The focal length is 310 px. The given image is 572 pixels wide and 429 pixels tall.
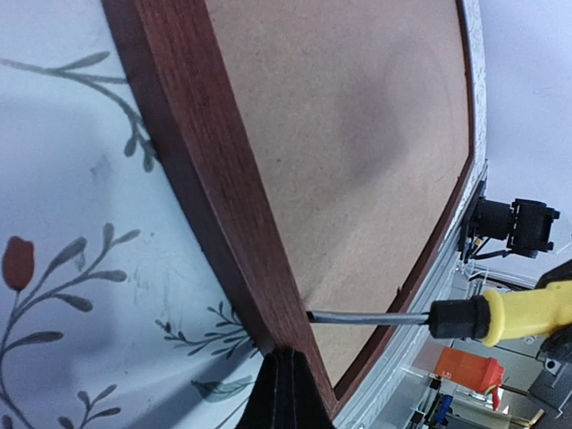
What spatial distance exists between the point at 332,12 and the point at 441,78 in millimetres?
135

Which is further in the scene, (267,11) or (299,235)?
(299,235)

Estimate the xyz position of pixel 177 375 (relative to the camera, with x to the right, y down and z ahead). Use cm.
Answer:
(-3.2, 5.0, 7.8)

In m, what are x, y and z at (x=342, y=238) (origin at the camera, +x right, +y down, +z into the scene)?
(0.023, 0.011, 0.116)

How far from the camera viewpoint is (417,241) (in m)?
0.188

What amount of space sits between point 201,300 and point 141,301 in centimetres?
1.9

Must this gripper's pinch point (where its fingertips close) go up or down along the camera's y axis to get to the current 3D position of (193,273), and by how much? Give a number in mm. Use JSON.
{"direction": "up", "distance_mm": 35}

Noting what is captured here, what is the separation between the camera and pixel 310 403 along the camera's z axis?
0.064 meters

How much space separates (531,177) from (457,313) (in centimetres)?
68.0

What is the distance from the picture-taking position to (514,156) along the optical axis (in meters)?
0.528

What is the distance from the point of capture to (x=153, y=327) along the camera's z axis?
7.1 cm

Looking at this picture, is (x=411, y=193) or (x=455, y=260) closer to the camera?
(x=411, y=193)

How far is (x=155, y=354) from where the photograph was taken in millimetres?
72

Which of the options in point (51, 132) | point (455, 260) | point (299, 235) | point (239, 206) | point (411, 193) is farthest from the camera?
point (455, 260)

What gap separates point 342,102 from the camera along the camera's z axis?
0.101m

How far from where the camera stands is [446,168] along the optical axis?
0.728 feet

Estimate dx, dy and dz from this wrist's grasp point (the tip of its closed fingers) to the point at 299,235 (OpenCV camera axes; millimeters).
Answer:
(5, -44, 3)

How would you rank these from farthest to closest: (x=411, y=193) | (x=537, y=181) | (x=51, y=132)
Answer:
(x=537, y=181) > (x=411, y=193) > (x=51, y=132)

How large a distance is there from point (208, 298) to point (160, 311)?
1.5 cm

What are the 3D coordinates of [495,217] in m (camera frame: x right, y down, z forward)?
(0.335, 0.011, 0.402)

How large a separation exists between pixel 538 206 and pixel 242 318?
0.477 m

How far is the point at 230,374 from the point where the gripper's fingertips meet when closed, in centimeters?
2.0

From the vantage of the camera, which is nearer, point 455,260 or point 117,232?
point 117,232

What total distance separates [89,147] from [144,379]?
62 millimetres

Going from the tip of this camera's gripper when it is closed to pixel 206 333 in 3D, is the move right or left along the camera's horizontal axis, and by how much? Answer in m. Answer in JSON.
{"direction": "left", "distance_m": 0.023}

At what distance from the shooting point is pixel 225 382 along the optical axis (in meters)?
0.094

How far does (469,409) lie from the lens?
325.0 centimetres
